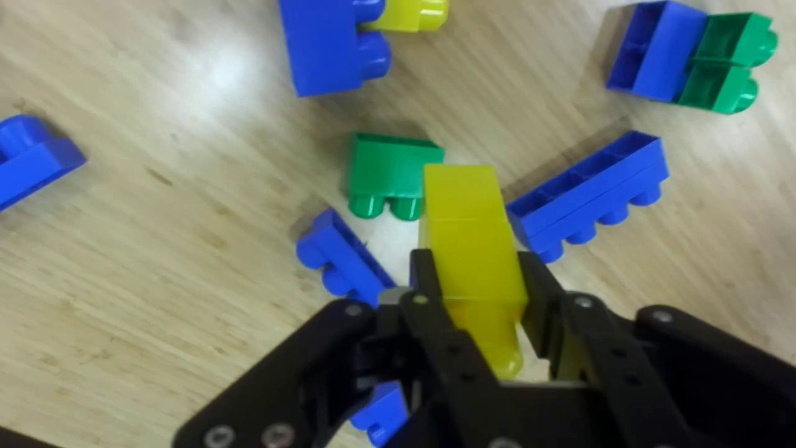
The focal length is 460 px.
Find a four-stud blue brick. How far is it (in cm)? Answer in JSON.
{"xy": [594, 195], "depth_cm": 35.8}
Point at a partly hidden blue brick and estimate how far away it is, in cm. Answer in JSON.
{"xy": [349, 261], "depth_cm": 33.1}
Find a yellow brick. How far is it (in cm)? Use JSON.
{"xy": [469, 246], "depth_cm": 16.1}
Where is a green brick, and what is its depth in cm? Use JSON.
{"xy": [393, 169], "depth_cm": 31.4}
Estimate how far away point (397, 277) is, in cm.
38.5
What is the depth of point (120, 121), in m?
0.296
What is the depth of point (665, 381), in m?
0.119
